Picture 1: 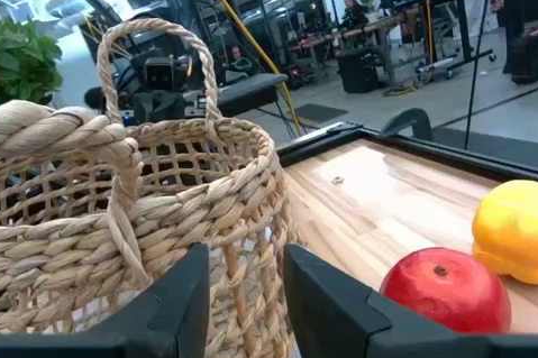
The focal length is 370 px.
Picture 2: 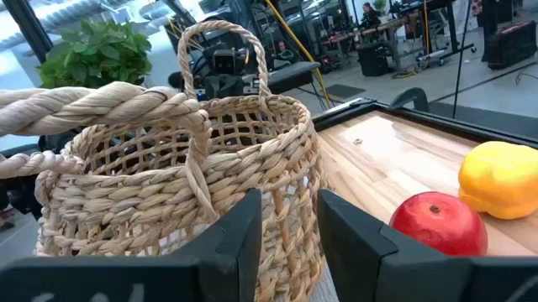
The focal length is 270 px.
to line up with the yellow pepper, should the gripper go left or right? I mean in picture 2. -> right
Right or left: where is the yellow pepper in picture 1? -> right
